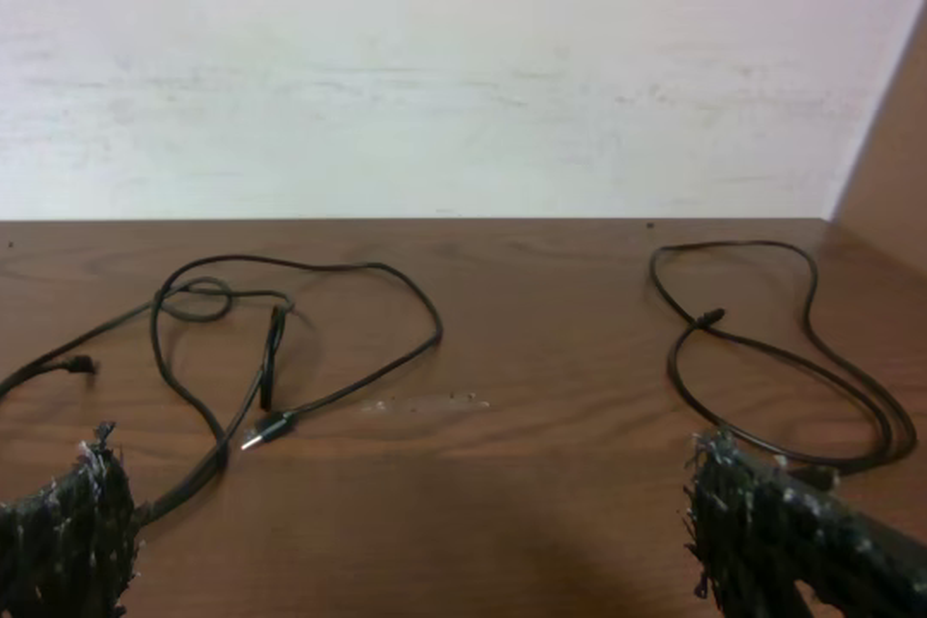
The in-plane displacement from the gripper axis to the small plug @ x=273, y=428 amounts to 8 centimeters to the left and 13 centimeters down.
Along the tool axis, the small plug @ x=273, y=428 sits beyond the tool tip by 20 centimeters.
